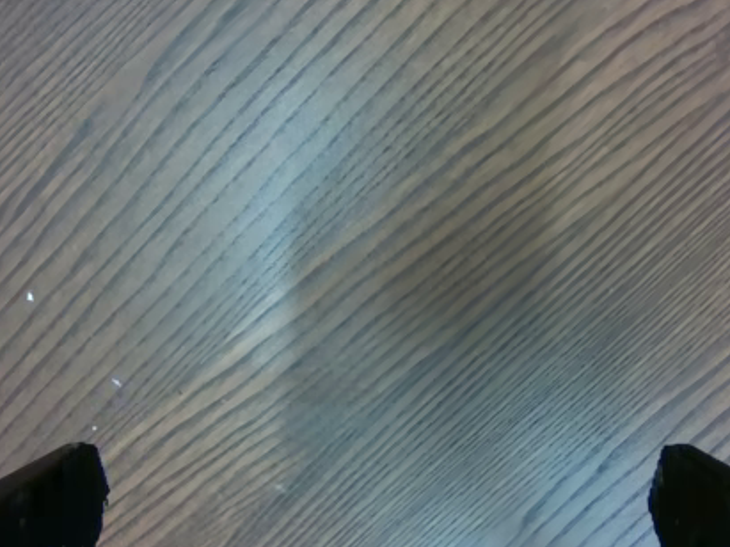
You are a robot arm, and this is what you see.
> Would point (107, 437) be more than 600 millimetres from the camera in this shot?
no
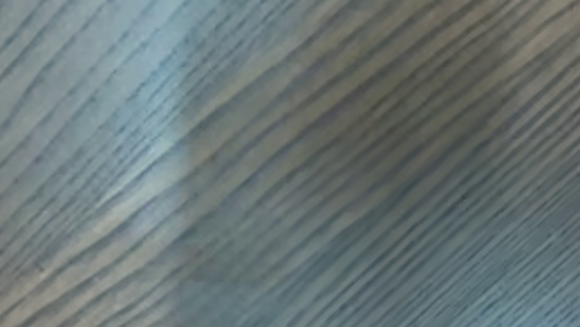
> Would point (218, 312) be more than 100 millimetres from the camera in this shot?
yes
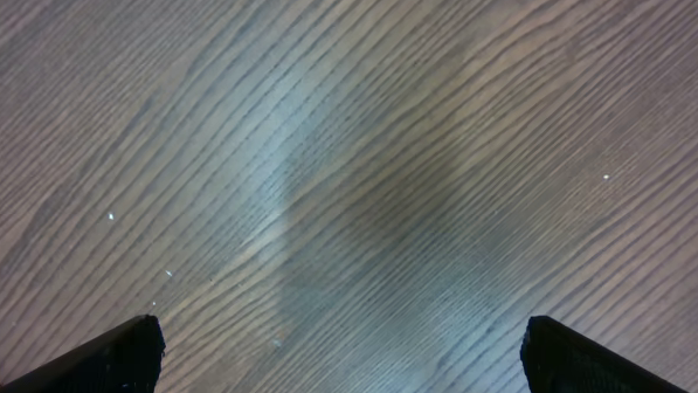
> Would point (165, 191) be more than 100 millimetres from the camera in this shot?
yes
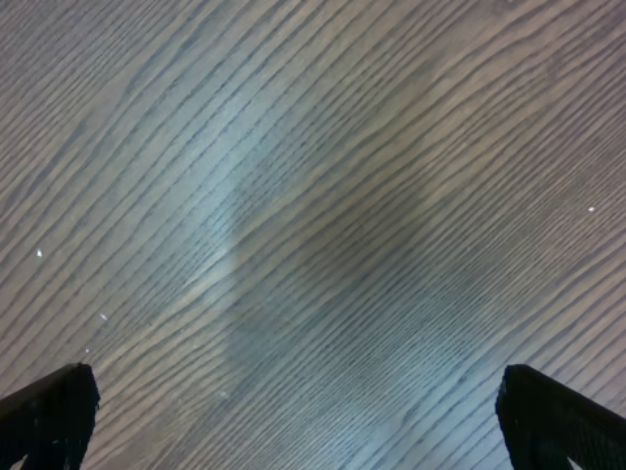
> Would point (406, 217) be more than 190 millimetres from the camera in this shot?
yes
